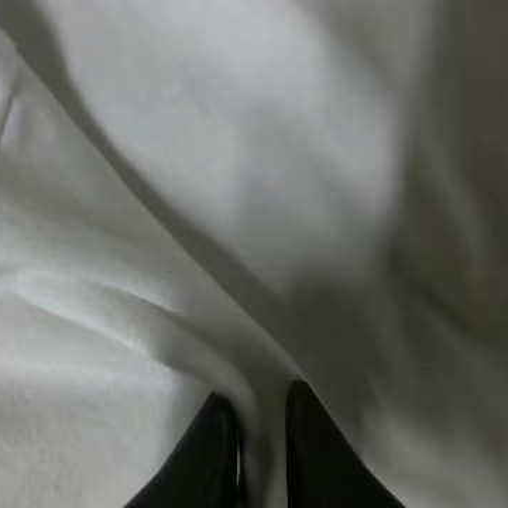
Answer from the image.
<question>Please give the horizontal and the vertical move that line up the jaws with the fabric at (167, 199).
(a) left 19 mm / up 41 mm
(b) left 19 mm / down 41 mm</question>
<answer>(a)</answer>
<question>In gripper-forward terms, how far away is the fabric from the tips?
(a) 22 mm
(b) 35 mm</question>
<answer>(a)</answer>
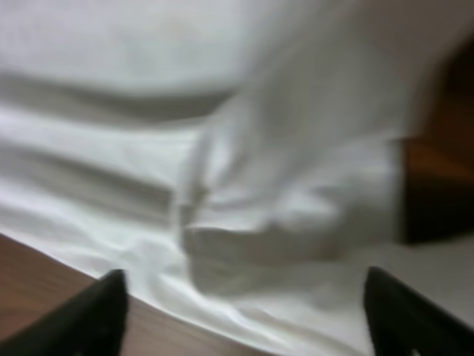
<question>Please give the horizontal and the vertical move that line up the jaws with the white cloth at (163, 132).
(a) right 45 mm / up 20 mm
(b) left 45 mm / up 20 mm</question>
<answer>(b)</answer>
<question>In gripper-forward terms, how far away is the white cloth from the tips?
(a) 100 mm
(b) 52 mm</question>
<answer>(a)</answer>
